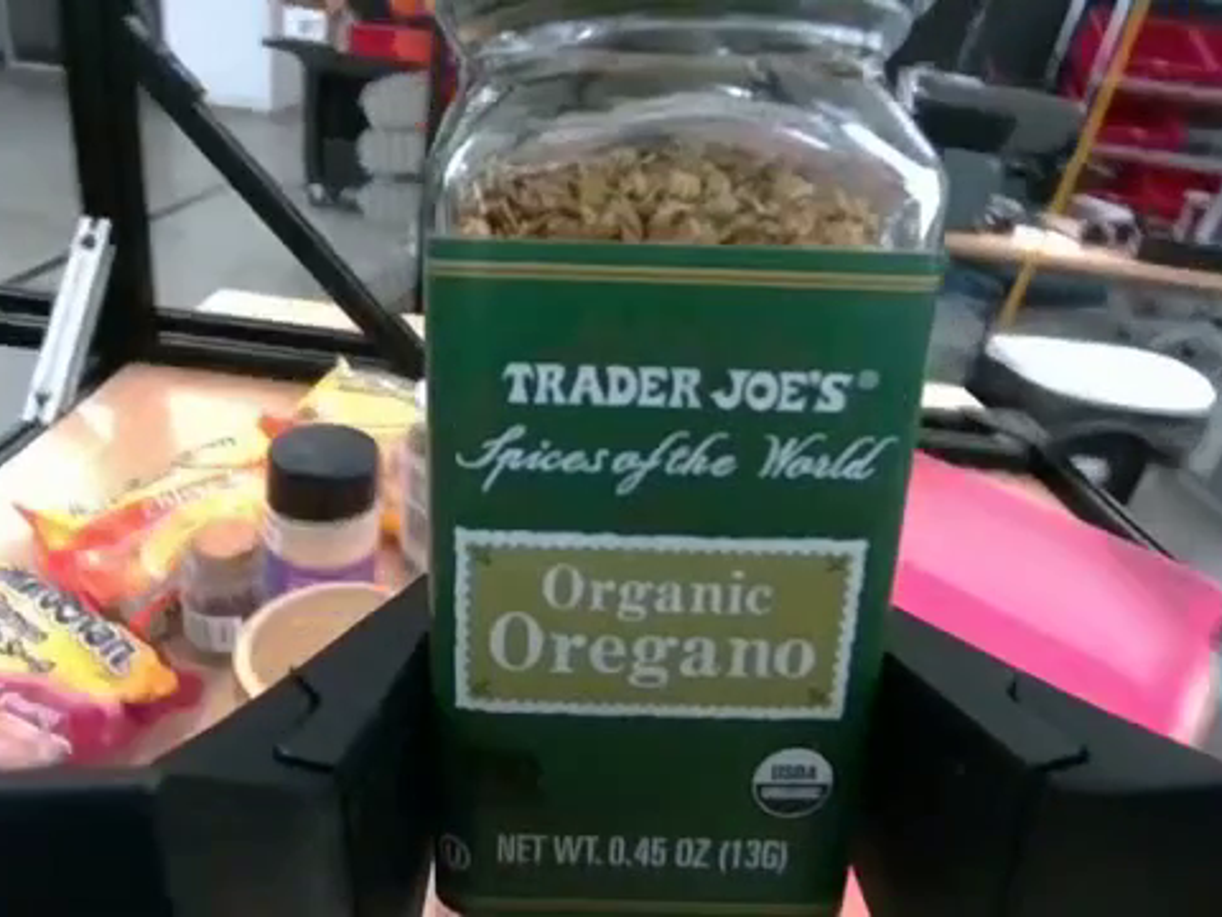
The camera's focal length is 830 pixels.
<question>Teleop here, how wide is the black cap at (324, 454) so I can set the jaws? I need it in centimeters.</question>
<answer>4.2 centimeters</answer>
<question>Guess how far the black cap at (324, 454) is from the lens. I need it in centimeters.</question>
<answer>32.5 centimeters</answer>
